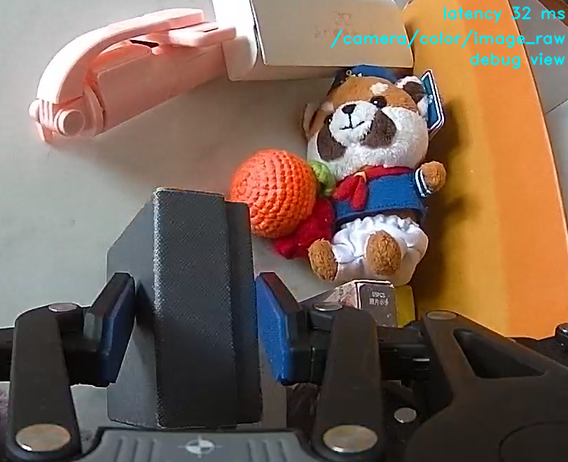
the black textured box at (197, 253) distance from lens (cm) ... 15.0
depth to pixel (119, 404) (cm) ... 15.8
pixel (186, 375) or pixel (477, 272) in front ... pixel (186, 375)
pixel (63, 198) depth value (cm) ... 22.1
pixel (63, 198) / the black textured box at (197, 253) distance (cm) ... 10.4
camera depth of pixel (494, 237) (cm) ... 25.2
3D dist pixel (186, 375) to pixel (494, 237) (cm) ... 18.0
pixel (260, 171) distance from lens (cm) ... 24.0
